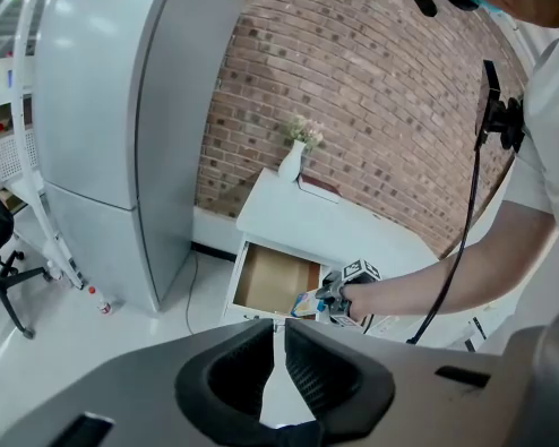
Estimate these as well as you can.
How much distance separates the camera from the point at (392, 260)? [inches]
32.3 inches
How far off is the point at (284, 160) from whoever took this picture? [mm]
1043 millimeters
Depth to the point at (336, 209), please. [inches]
40.7 inches
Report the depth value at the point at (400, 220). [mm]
1362 millimeters
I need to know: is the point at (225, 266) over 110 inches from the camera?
no
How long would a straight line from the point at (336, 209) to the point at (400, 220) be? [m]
0.813 meters
